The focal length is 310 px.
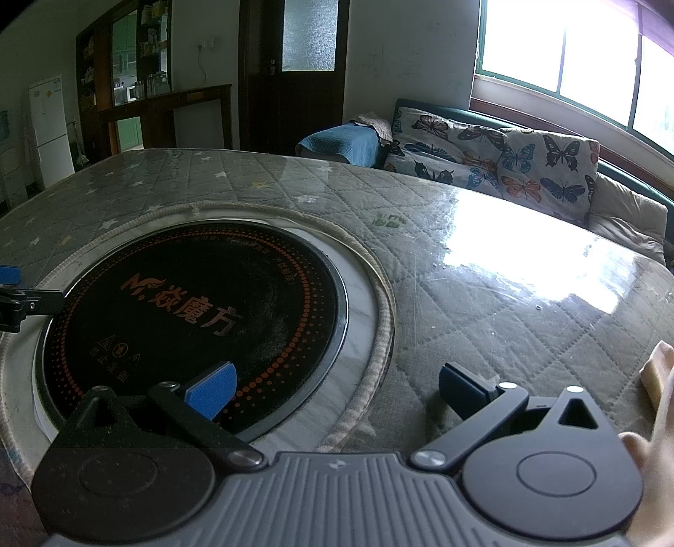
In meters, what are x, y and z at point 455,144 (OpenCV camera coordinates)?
(0.601, -0.763, 1.400)

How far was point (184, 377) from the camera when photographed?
152 mm

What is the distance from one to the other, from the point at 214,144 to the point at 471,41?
2088 millimetres

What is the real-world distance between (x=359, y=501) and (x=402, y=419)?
0.098 metres

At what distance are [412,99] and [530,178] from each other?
84.5 centimetres

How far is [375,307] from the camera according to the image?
0.667 ft

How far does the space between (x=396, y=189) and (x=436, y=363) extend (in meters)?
0.267

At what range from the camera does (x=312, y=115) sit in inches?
80.95

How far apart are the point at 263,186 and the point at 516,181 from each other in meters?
1.447

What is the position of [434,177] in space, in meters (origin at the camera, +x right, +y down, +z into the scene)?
(0.453, -0.542, 1.362)

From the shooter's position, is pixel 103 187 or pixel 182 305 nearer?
pixel 182 305

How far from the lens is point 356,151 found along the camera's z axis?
119.9 cm

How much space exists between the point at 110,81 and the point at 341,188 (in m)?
4.520

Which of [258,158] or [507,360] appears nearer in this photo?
[507,360]

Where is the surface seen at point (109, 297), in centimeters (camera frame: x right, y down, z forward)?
(-17.9, 0.4, 19.7)

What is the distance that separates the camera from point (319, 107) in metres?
1.997

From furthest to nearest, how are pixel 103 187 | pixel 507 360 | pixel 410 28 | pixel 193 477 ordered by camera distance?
pixel 410 28, pixel 103 187, pixel 507 360, pixel 193 477

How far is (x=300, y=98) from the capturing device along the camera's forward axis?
6.645 ft

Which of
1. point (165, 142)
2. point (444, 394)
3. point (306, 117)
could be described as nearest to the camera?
point (444, 394)

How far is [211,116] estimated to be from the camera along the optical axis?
2109 mm

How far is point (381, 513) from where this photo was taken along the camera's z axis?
4.5 cm

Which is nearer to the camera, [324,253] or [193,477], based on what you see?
[193,477]

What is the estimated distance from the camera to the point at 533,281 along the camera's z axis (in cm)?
23.6
